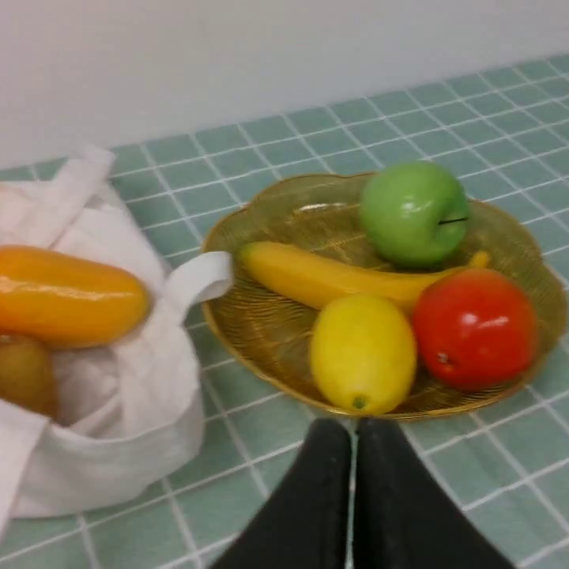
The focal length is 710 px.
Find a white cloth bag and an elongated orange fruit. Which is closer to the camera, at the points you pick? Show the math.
White cloth bag: pixel (89, 467), depth ≈ 31.8 cm
Elongated orange fruit: pixel (36, 294), depth ≈ 39.0 cm
Comparison: 31.8 < 39.0
Closer to the camera: white cloth bag
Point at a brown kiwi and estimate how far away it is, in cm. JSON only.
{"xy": [9, 373], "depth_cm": 37.5}
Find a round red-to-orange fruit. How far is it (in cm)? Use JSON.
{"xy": [475, 327], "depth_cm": 41.1}
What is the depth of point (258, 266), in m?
0.493
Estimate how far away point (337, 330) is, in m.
0.417
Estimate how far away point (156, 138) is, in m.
0.667
